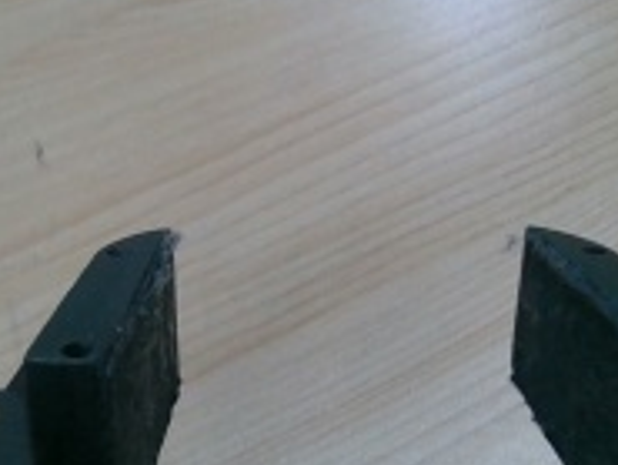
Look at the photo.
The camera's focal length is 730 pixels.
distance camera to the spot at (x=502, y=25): 269 mm
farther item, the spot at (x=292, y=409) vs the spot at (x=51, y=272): the spot at (x=51, y=272)
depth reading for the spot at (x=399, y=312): 200 mm
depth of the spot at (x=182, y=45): 291 mm
